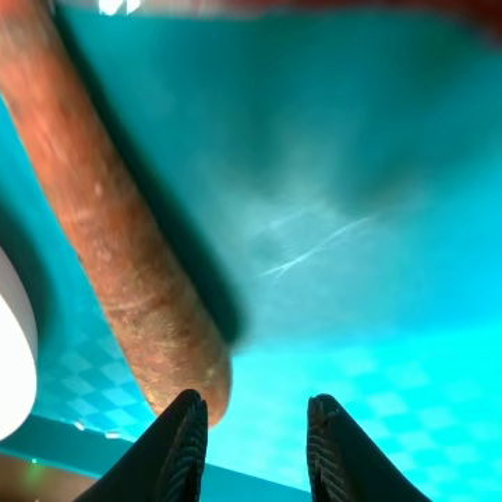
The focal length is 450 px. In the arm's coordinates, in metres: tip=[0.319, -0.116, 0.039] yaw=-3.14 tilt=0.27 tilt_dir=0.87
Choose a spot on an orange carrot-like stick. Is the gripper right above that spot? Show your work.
Orange carrot-like stick: at (170, 342)
Where the gripper would land: (282, 279)
Offset right in the image ≈ -0.026 m
Offset up in the image ≈ -0.007 m
Image right, in the arm's axes = (cos(yaw), sin(yaw)) = (cos(-3.14), sin(-3.14)) = (-1.000, -0.002)
Image up, in the arm's axes = (-sin(yaw), cos(yaw)) = (0.002, -1.000)
Move = offset right · image right + offset up · image up = -0.026 · (-1.000, -0.002) + (-0.007) · (0.002, -1.000) = (0.026, 0.007) m
New position = tip + move = (0.319, -0.116) + (0.026, 0.007) = (0.345, -0.109) m
Distance to move = √(0.026² + 0.007²) = 0.027 m
Lined up (within 0.02 m)? 0.027 ≥ 0.02, so no
